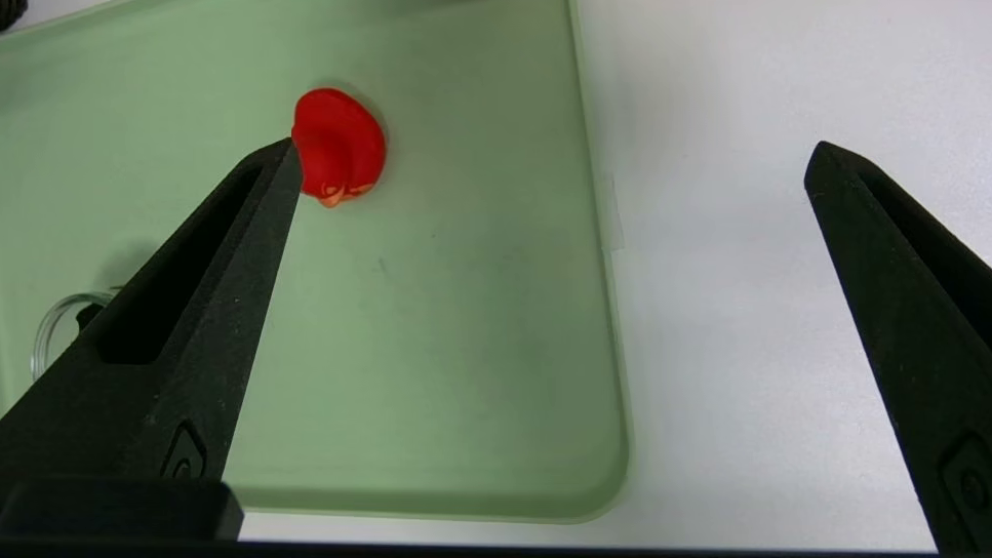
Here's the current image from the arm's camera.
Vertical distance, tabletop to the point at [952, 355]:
19.8 cm
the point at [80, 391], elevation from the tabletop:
23.4 cm
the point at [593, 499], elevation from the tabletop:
0.0 cm
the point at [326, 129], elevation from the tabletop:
3.0 cm
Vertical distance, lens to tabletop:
28.4 cm
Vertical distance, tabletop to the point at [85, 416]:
23.6 cm
